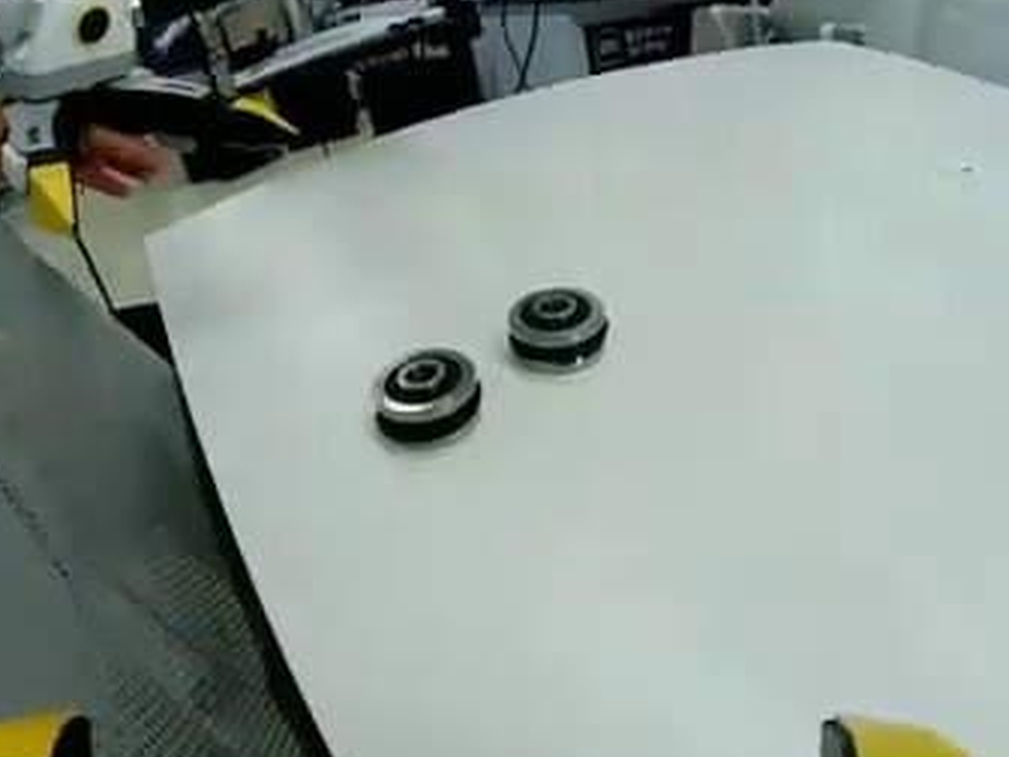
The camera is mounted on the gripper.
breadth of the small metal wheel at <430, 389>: 42 mm
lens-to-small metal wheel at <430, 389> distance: 251 mm
